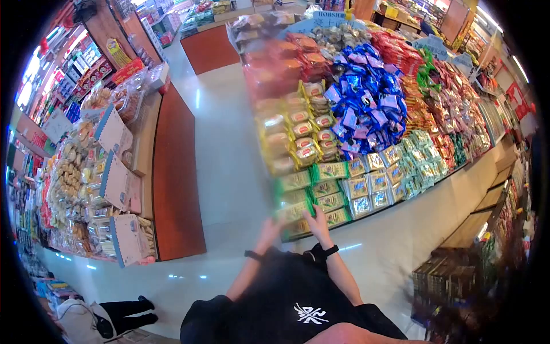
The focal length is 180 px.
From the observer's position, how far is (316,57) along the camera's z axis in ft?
1.698

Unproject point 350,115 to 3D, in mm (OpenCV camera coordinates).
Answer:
(260, -197, 548)

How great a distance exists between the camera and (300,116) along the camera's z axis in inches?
22.81

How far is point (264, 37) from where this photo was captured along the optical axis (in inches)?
22.33

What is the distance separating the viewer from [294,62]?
0.533 m

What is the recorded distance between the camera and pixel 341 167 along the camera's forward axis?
2.059 feet

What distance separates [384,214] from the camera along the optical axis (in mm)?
1309

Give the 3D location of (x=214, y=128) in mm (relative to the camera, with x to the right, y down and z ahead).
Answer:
(-685, -495, 1885)

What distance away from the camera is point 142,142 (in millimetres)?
866

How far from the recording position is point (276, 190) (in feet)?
2.269

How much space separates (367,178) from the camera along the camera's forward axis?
0.645m
